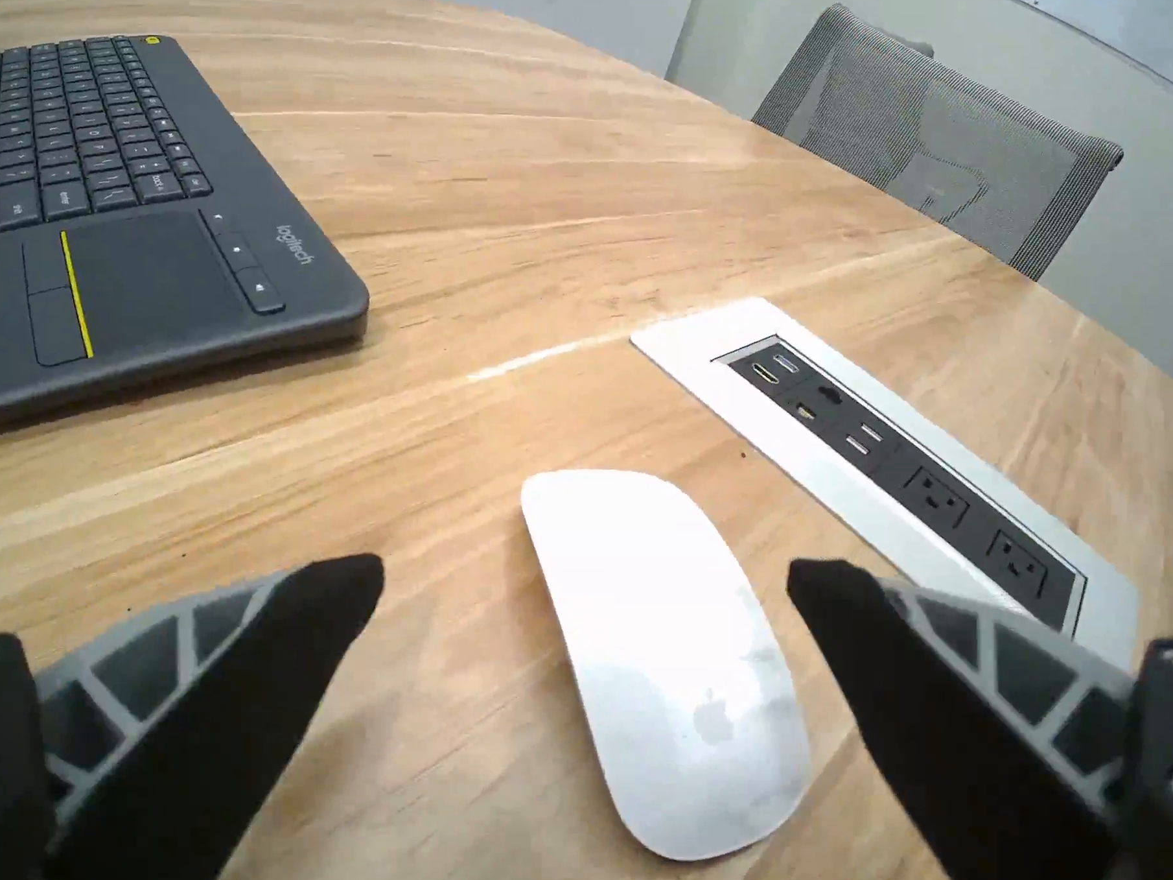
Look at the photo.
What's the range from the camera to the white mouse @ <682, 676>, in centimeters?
14.5 cm
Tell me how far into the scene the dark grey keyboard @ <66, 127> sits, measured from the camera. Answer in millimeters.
255 mm
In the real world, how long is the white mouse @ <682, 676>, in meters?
0.108 m
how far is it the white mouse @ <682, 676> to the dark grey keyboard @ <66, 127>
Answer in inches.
13.7 in
